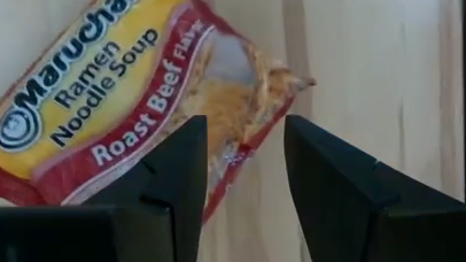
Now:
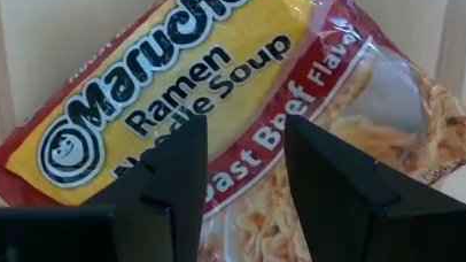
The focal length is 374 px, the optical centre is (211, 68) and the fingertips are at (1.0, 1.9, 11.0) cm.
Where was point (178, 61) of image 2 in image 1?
[86, 54]
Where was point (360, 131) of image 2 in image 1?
[218, 89]
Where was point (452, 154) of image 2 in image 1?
[278, 94]
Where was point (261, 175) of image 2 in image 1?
[157, 131]
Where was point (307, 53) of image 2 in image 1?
[169, 39]
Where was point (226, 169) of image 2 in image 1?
[131, 129]
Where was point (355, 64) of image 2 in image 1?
[202, 42]
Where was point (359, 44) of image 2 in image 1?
[204, 29]
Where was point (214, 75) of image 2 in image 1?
[111, 60]
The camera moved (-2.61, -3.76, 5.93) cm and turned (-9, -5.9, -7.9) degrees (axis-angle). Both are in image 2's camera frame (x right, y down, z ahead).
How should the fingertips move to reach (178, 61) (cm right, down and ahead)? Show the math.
Same point in image 1: (86, 54)
Lens distortion: small
Without the rotation = (86, 54) rotated by (9, 5.9, 7.9) degrees = (132, -19)
Parallax in y = -19 - 61 = -80 px
Pixels from centre = -19 - 68 = -87 px
Depth = (focal length × move down - pixels from centre × move ahead) / parallax = (374 × (-3.76) - (-87) × 5.93) / (-80) = (-1406.24 - (-515.91)) / (-80) = -890.33 / (-80) = 11.1 cm
Right of the camera = (x - centre x) × depth / focal length = (178 - 211) × 11.1 / 374 = -1.0 cm
Down from the camera = (y - centre y) × depth / focal length = (61 - 68) × 11.1 / 374 = -0.2 cm
Offset = (right, down, depth) - fingertips = (-1.0, -0.2, 11.1) - (1.0, 1.9, 11.0) = (-2.0, -2.1, 0.1) cm
Would closing now pinch that exact spot? no
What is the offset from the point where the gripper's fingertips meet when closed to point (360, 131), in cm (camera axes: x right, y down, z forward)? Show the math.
Same point in image 1: (218, 89)
Lens distortion: small
Without the rotation = (218, 89) rotated by (9, 5.9, 7.9) degrees = (258, 34)
Parallax in x = 258 - 360 = -102 px
Pixels from centre = 258 - 211 = 47 px
Depth = (focal length × move right - pixels from centre × move ahead) / parallax = (374 × (-2.61) - 47 × 5.93) / (-102) = (-976.14 - 278.71) / (-102) = -1254.85 / (-102) = 12.3 cm
Right of the camera = (x - centre x) × depth / focal length = (360 - 211) × 12.3 / 374 = 4.9 cm
Down from the camera = (y - centre y) × depth / focal length = (131 - 68) × 12.3 / 374 = 2.1 cm
Offset = (right, down, depth) - fingertips = (4.9, 2.1, 12.3) - (1.0, 1.9, 11.0) = (3.9, 0.2, 1.3) cm
Would closing now pinch that exact spot? maybe
